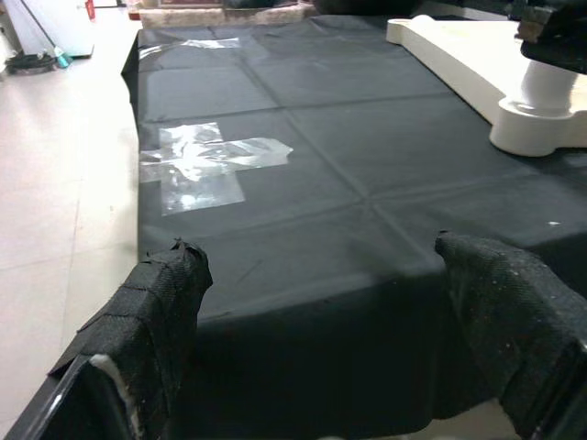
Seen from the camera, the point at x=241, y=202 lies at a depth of 26 cm.
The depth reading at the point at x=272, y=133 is 36 cm.
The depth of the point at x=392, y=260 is 21 cm.
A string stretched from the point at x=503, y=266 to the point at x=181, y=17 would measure 123 cm.
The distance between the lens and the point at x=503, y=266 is 8 cm.
